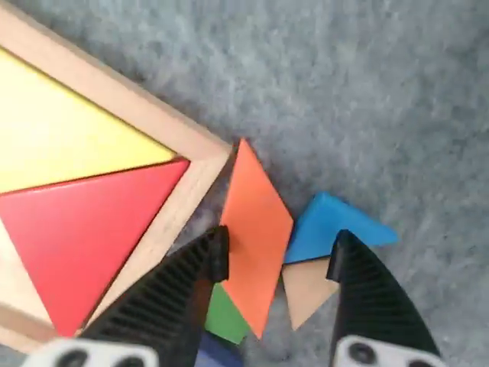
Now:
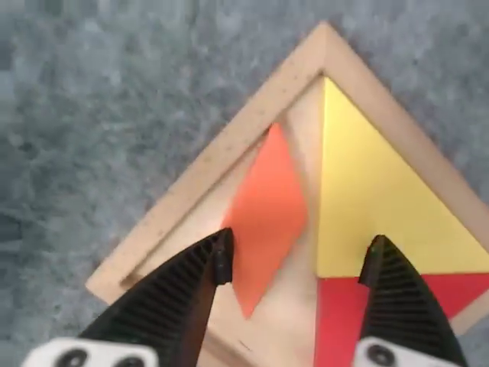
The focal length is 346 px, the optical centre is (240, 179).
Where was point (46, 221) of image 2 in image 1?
out of view
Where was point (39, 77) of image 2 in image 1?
out of view
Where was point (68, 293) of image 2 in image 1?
out of view
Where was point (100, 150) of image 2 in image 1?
out of view
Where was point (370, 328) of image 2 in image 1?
on the gripper
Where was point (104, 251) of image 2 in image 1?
out of view
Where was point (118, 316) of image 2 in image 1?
on the gripper
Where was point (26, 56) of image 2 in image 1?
out of view
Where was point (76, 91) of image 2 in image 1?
out of view
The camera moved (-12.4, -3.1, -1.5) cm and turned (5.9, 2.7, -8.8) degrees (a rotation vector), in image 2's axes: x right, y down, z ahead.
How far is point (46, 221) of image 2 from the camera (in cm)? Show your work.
Same point in image 1: out of view, so can't triangulate
Depth ≈ 13.2 cm
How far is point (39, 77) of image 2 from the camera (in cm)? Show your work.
Same point in image 1: out of view, so can't triangulate
Depth ≈ 12.0 cm
